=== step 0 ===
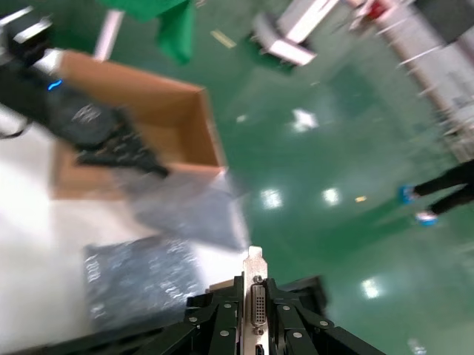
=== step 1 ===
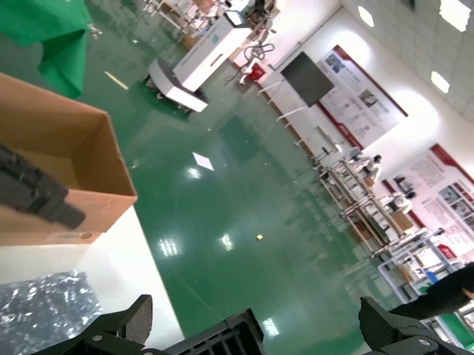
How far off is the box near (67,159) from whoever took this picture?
About 2.2 feet.
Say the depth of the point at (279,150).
About 19.9 feet.
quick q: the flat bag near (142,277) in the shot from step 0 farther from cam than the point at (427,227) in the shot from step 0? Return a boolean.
False
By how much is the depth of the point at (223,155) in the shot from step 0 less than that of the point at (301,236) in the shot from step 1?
6.1 feet.
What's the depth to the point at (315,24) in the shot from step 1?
About 24.7 feet.
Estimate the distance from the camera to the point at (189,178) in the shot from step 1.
About 8.4 feet.
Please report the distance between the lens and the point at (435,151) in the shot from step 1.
About 20.7 feet.
